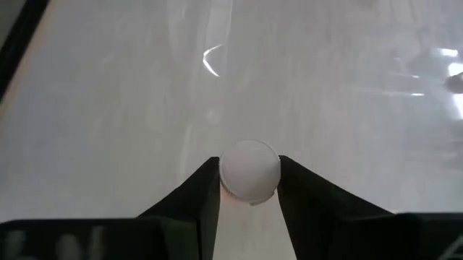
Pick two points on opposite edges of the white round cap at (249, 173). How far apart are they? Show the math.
True size ≈ 2.6 cm
Opposite edges: (249, 140), (249, 204)
Apparent size = 204 - 140 = 64 px
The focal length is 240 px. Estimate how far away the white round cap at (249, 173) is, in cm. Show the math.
Depth = focal length * true size / apparent size = 240 * 2.6 / 64 = 9.8 cm
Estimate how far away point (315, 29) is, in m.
0.24
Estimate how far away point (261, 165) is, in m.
0.10
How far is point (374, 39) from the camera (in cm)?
24.6
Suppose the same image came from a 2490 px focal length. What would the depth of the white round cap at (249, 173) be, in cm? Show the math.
Depth = focal length * true size / apparent size = 2490 * 2.6 / 64 = 101.2 cm
